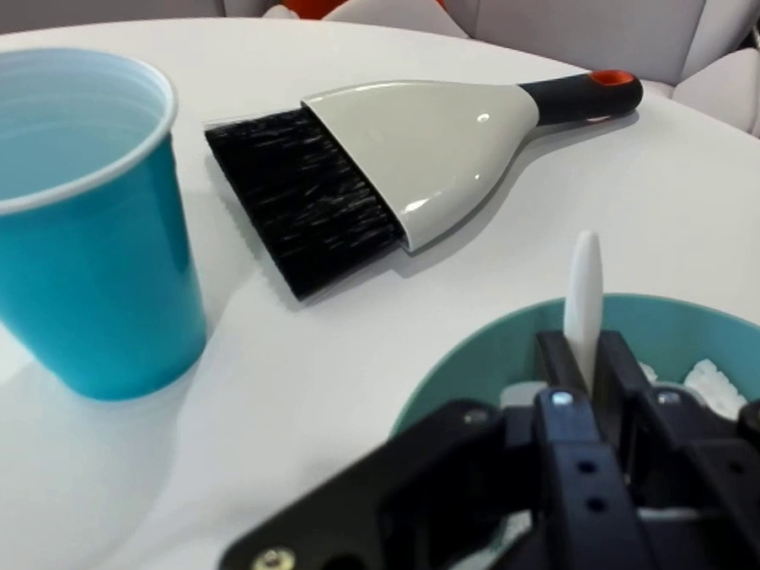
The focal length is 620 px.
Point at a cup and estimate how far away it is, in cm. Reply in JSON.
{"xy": [53, 224], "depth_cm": 18.0}
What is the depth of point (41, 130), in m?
0.238
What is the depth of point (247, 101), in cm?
42.6
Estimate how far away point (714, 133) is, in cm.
43.1
